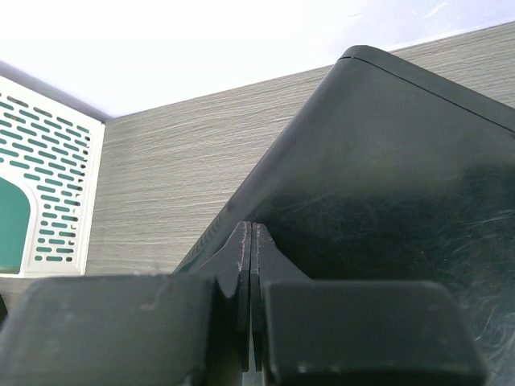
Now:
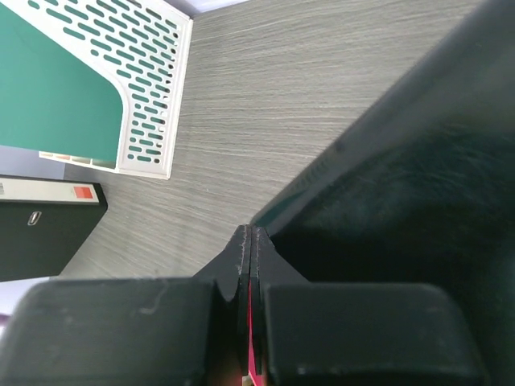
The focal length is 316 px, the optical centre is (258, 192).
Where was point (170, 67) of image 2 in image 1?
[83, 166]
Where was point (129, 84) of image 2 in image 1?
[37, 186]
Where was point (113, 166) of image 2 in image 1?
[17, 271]
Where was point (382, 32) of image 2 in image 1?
[263, 130]
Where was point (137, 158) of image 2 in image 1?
[46, 258]
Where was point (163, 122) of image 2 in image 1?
[76, 219]
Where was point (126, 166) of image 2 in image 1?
[33, 268]
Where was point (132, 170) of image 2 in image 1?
[40, 273]
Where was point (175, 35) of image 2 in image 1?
[87, 138]
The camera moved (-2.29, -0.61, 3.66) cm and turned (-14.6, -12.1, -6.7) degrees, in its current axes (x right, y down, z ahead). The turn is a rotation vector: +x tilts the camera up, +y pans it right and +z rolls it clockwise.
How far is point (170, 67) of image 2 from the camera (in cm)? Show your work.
In image 1: (83, 166)
Lens distortion: small
Corrected for the turn = (83, 166) rotated by (14.6, 12.1, 6.7) degrees = (163, 71)
Shift in x = 163 - 170 = -7 px, too small to triangulate
Estimated depth ≈ 46.7 cm
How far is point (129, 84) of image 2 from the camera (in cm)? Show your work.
In image 1: (37, 186)
Lens distortion: small
Corrected for the turn = (37, 186) rotated by (14.6, 12.1, 6.7) degrees = (124, 88)
Shift in x = 124 - 129 = -5 px, too small to triangulate
Estimated depth ≈ 42.4 cm
